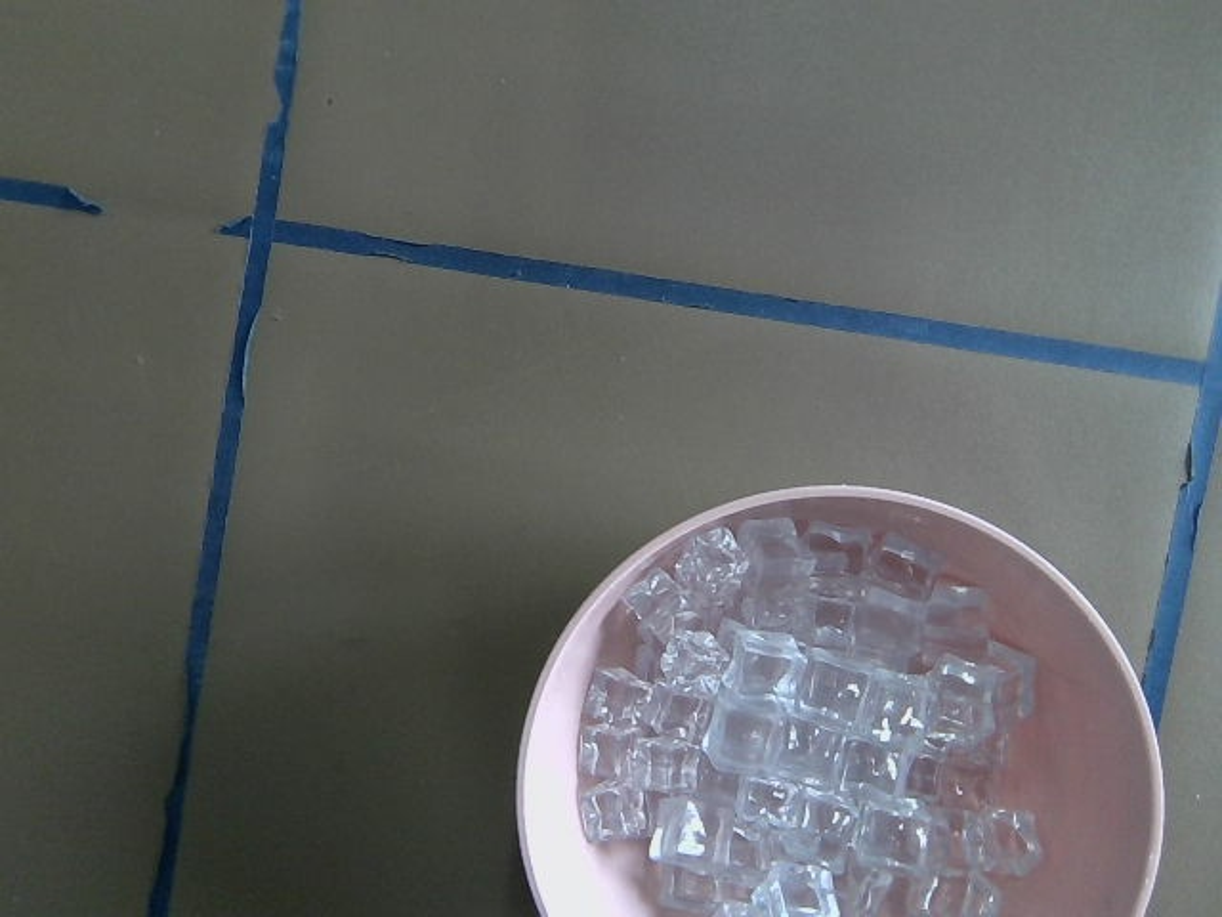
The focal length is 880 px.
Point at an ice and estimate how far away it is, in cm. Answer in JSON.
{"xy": [613, 807], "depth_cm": 33.1}
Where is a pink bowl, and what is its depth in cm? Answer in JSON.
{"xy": [1083, 768], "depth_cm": 30.3}
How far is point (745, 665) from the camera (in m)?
0.32
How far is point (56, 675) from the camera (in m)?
0.40
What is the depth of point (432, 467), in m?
0.38
